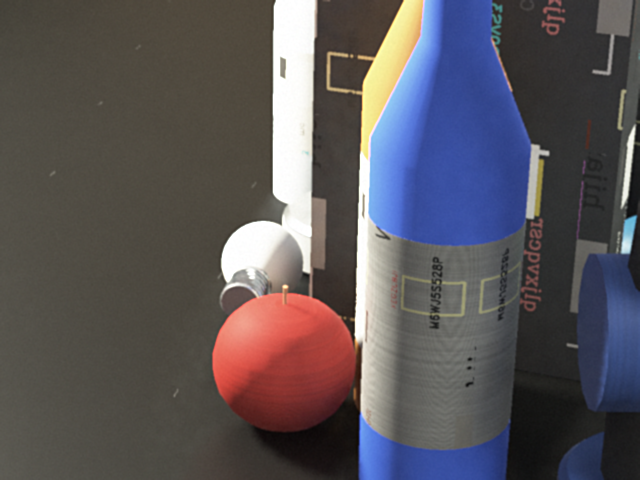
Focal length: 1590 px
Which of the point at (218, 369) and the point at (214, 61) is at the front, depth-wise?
The point at (218, 369)
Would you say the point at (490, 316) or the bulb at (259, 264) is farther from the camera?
The bulb at (259, 264)
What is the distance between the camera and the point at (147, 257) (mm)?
~1059 mm
